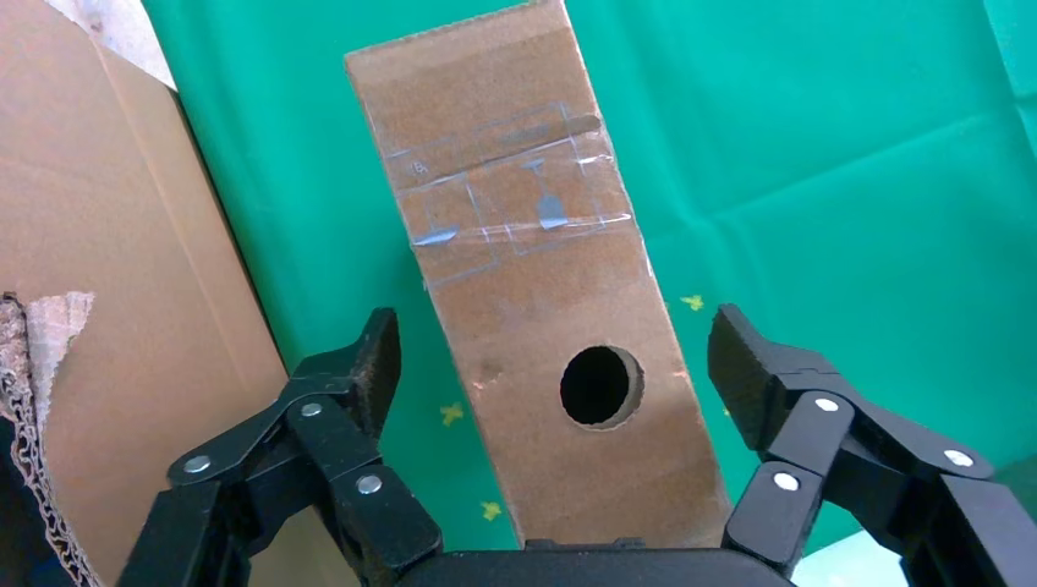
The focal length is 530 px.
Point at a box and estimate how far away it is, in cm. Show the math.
Location: (473, 91)
Edge pixels: (444, 329), (648, 260)
Size in the image = √((648 - 444)² + (329 - 260)²) = 215 px
Actual size ≈ 5.4 cm
Distance = focal length × actual size / size in the image = 530 × 5.4 / 215 = 13.3 cm
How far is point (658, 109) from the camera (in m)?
0.361
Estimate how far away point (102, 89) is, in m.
0.246
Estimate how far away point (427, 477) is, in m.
0.365
